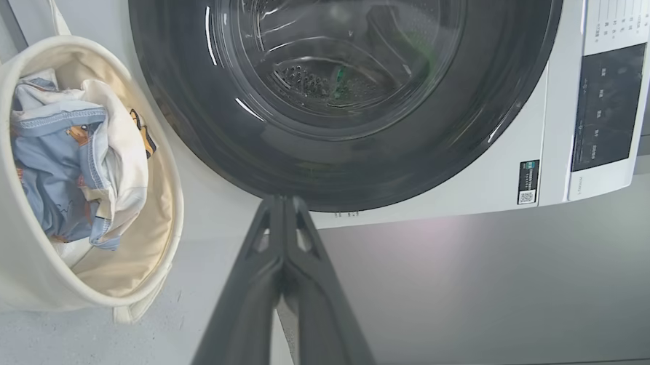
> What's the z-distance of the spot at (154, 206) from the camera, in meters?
0.51 meters
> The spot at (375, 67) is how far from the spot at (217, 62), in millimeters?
213 millimeters
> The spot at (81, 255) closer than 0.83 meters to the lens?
yes
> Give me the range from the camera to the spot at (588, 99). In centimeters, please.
46 centimeters
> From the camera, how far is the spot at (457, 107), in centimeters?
44 centimeters
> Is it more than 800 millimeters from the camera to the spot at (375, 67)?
no
